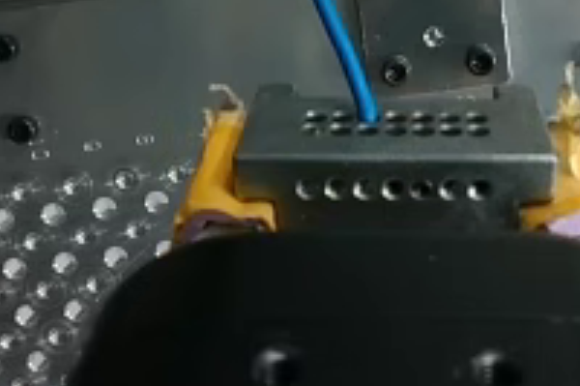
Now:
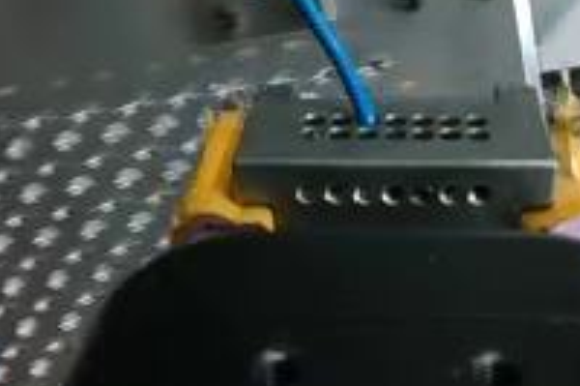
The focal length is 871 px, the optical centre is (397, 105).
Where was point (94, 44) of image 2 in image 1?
[251, 91]
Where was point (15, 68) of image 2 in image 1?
[163, 113]
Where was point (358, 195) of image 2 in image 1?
moved
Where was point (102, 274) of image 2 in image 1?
hidden
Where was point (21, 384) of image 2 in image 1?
out of view
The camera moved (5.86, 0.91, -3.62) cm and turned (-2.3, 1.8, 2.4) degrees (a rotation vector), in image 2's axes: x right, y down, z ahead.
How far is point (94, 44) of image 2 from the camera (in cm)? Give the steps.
Match in image 1: (251, 91)
Lens distortion: small
Without the rotation = (251, 91) rotated by (2.3, -1.8, -2.4) degrees = (221, 63)
Shift in x = 221 - 94 = 127 px
Pixels from centre = 221 - 397 = -176 px
Depth = (focal length · move right - pixels from centre · move ahead) / shift = (871 · 5.86 - (-176) · (-3.62)) / 127 = (5104.06 - 637.12) / 127 = 4466.94 / 127 = 35.2 cm
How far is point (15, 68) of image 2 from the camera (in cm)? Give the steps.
Match in image 1: (163, 113)
Lens distortion: small
Without the rotation = (163, 113) rotated by (2.3, -1.8, -2.4) degrees = (133, 88)
Shift in x = 133 - 15 = 118 px
Pixels from centre = 133 - 397 = -264 px
Depth = (focal length · move right - pixels from centre · move ahead) / shift = (871 · 5.86 - (-264) · (-3.62)) / 118 = (5104.06 - 955.68) / 118 = 4148.38 / 118 = 35.2 cm
